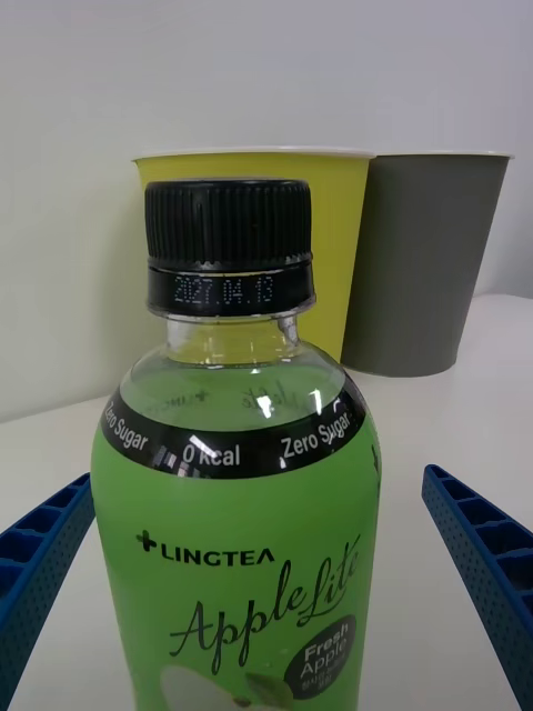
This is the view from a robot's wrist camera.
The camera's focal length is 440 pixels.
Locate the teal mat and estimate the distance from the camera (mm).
not in this picture

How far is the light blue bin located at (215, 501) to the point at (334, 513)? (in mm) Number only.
not in frame

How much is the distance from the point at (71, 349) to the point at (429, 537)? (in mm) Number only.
366

